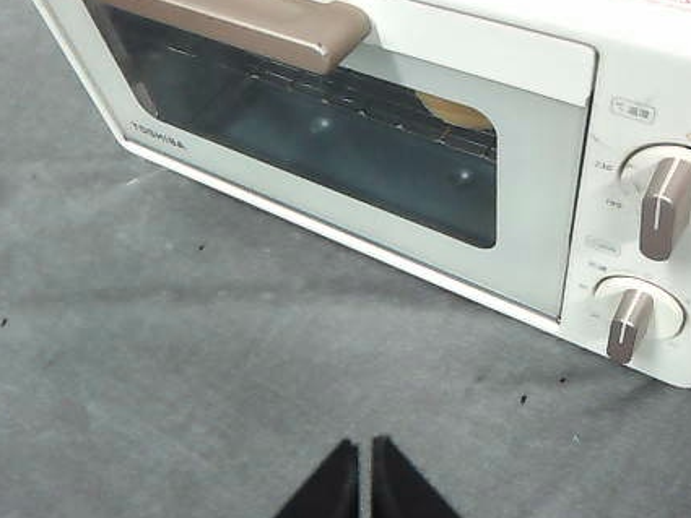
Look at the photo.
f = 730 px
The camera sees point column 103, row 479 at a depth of 38.4 centimeters.
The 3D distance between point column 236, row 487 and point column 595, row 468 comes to 17.7 centimeters.
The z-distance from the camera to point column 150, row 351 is 42.7 centimeters.
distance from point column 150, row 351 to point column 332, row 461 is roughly 33.5 centimeters
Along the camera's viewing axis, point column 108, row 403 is 41.1 centimeters out.
